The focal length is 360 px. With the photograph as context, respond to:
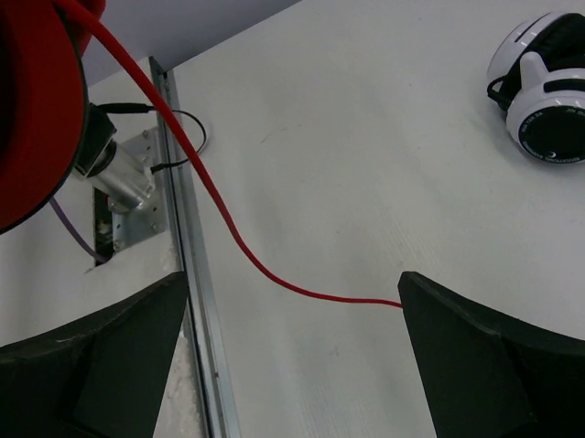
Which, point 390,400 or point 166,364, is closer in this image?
point 166,364

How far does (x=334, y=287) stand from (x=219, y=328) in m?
0.14

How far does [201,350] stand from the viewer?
0.40 meters

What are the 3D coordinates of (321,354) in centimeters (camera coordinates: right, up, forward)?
(2.9, -13.4, 35.3)

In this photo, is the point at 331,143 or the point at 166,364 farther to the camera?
the point at 331,143

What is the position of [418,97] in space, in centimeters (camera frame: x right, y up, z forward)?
(15.9, 15.3, 45.0)

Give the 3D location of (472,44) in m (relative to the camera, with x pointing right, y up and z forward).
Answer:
(0.233, 0.226, 0.459)

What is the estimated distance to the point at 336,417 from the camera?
32.5 centimetres

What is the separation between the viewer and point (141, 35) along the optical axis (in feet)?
2.09

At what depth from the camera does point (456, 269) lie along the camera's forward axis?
1.139 feet

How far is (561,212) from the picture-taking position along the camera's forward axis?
338mm

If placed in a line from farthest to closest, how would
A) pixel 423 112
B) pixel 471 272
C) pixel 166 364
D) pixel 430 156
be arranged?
pixel 423 112 → pixel 430 156 → pixel 471 272 → pixel 166 364

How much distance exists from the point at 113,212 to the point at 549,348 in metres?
0.55

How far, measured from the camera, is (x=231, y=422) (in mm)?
353

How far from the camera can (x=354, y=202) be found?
1.361 ft

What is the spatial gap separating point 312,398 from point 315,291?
0.10 m

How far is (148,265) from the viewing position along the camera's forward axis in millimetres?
465

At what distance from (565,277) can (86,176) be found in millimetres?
522

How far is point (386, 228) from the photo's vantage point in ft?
1.27

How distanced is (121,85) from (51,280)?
36.5 cm

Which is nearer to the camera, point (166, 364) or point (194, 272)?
point (166, 364)

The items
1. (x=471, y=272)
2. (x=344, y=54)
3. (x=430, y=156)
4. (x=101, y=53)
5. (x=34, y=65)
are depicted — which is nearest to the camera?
(x=34, y=65)
